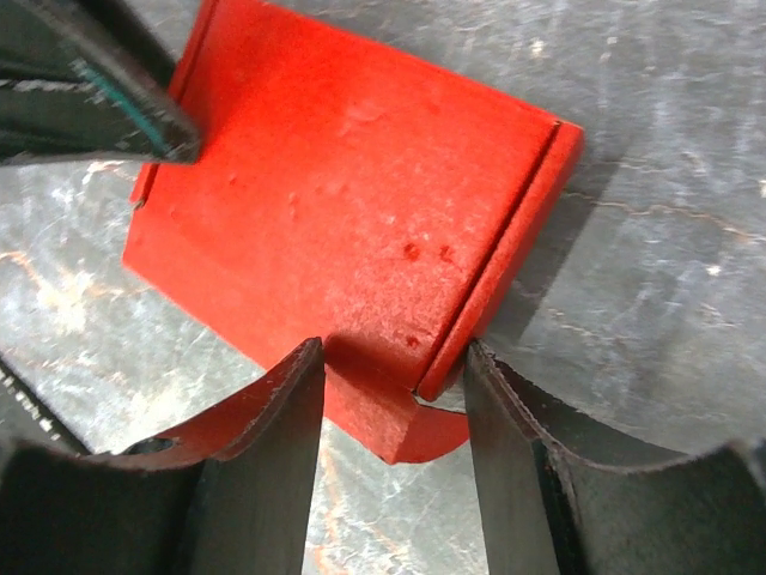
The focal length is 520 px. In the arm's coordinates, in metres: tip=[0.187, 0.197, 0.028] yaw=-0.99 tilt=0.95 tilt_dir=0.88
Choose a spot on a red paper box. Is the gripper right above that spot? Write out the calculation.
Red paper box: pixel (342, 230)
Going straight down, the gripper lands at: (392, 347)
Gap right in the image ~ -0.014 m
Gap up in the image ~ 0.033 m
Image right, in the arm's axes = (cos(yaw), sin(yaw)) = (cos(-0.99), sin(-0.99)) = (0.549, -0.836)
Image up, in the arm's axes = (-sin(yaw), cos(yaw)) = (0.836, 0.549)
Move = gap right * image right + gap up * image up = -0.014 * (0.549, -0.836) + 0.033 * (0.836, 0.549) = (0.020, 0.030) m
Goal = tip + move = (0.187, 0.197) + (0.020, 0.030) = (0.207, 0.227) m
Distance to move = sqrt(0.020**2 + 0.030**2) = 0.036 m
Lined up (within 0.02 m)? 0.036 >= 0.02, so no
